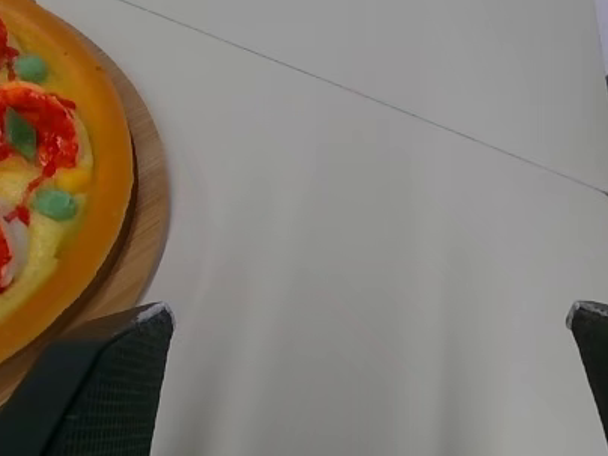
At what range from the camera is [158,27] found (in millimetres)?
276

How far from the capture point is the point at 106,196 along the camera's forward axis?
196 millimetres

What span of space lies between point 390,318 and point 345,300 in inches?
0.74

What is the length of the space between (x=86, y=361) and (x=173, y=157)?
170 millimetres

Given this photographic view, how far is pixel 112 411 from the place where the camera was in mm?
74

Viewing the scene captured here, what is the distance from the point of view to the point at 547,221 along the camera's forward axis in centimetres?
27.8

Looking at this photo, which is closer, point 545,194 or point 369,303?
point 369,303

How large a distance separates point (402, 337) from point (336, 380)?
0.108 feet

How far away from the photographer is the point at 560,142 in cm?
31.8

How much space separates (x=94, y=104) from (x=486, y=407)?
17.8 cm

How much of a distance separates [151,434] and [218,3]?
0.25m

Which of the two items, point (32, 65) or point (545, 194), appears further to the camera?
point (545, 194)

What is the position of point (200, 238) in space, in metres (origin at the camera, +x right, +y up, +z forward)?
(-0.037, -0.004, 0.217)

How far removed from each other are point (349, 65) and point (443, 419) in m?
0.18

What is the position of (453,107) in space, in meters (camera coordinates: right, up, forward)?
(0.078, 0.062, 0.309)

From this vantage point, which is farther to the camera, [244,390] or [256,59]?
[256,59]

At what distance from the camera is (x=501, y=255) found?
0.846ft

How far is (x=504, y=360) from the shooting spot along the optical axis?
0.23 meters

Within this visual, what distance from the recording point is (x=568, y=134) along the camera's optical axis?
323mm

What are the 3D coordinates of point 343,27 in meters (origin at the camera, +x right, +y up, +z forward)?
(0.021, 0.105, 0.320)

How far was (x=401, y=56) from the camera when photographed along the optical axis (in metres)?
0.32
